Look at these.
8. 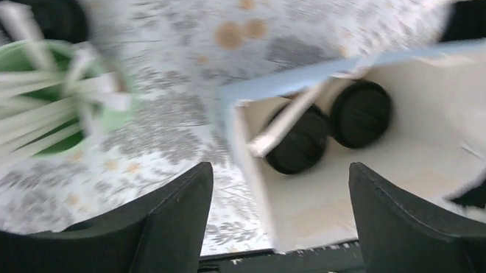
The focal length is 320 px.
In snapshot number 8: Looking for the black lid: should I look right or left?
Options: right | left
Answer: right
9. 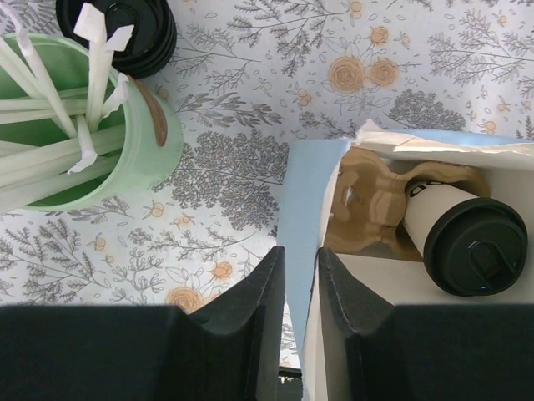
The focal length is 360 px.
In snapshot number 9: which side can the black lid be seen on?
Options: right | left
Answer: right
